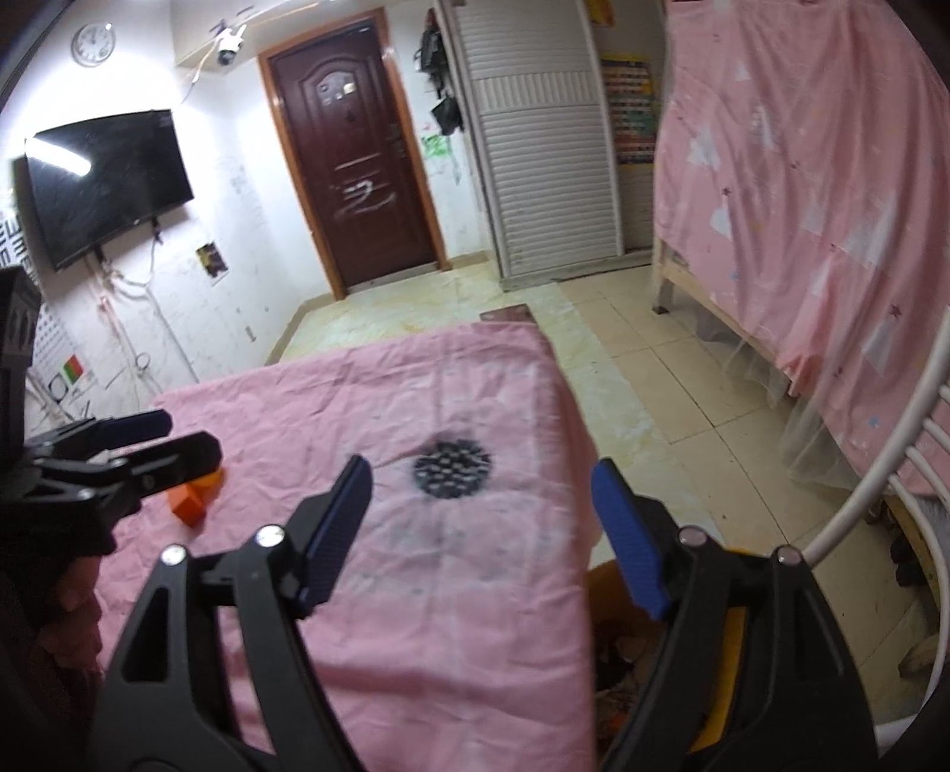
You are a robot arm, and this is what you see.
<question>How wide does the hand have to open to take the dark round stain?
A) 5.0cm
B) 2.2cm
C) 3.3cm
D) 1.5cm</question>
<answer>A</answer>
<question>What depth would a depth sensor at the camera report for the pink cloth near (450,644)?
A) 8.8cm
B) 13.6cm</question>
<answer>B</answer>
